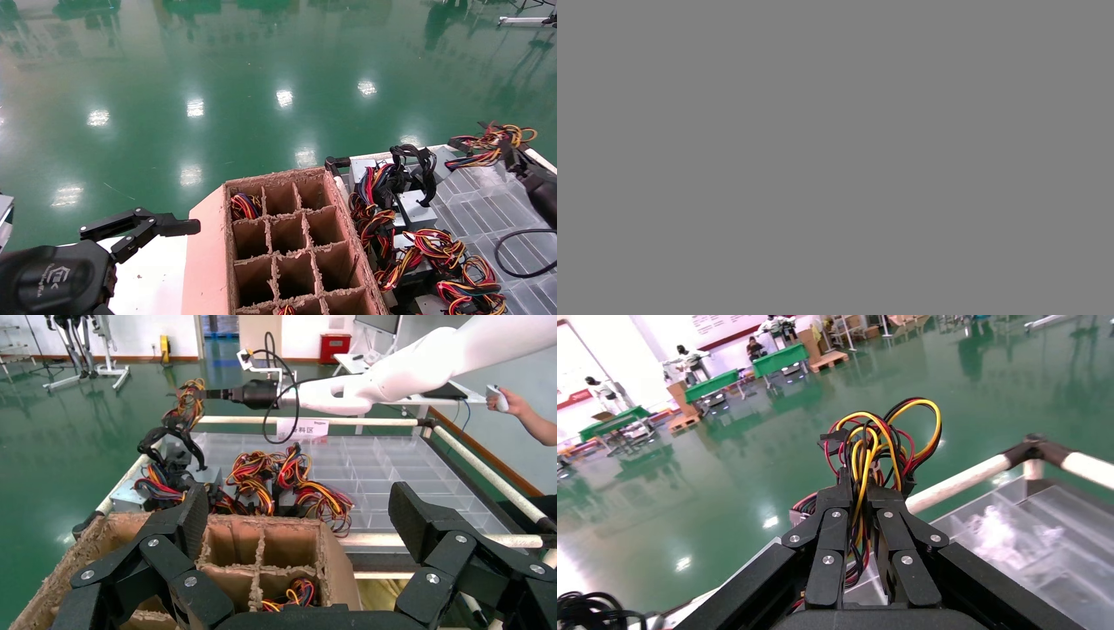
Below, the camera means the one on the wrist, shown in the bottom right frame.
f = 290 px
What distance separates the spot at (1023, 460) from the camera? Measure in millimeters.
Its depth is about 467 mm.
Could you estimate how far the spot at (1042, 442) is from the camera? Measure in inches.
Maybe 18.0 in.
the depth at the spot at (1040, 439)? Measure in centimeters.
Somewhere near 46.0 cm.
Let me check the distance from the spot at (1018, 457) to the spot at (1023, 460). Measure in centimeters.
Straight line: 1.4 cm.
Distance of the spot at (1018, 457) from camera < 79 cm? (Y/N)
Y
